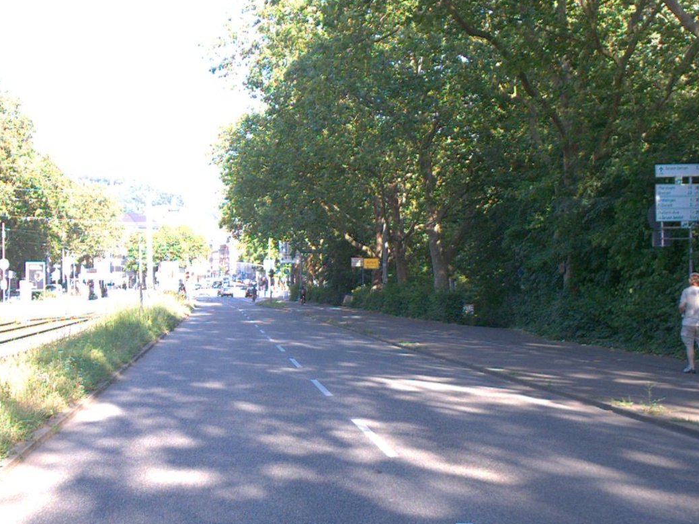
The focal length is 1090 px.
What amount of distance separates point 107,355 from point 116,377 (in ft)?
3.98

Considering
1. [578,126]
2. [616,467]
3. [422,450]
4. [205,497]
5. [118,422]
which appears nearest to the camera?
[205,497]

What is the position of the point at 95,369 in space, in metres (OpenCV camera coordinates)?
(-3.97, 1.61, 16.67)

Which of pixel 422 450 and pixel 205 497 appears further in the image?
pixel 422 450

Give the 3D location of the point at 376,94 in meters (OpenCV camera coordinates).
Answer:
(0.98, -6.10, 41.95)

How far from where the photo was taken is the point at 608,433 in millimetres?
12311

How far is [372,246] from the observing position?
72552 millimetres

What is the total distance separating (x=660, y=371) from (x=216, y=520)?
13.2 meters

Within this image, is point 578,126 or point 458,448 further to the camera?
point 578,126

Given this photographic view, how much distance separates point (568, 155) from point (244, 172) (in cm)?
3270

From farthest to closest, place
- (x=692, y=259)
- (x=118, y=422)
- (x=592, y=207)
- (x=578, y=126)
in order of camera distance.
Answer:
1. (x=578, y=126)
2. (x=592, y=207)
3. (x=692, y=259)
4. (x=118, y=422)

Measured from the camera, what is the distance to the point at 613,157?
28498mm

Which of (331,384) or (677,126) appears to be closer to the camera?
(331,384)

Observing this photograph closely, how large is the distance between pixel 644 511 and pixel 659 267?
17.8 m

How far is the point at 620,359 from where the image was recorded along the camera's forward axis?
21587 millimetres

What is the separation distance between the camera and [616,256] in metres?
26.6

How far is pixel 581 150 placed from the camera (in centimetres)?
2904

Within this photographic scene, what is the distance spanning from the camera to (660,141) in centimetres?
2887

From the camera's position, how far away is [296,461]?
31.5ft

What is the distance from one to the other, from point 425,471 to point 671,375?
9.95m

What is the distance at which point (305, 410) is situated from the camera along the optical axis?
1370 centimetres

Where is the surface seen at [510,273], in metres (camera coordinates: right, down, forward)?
(6.66, 0.46, 46.02)

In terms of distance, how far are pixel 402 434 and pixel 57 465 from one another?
3.96 metres
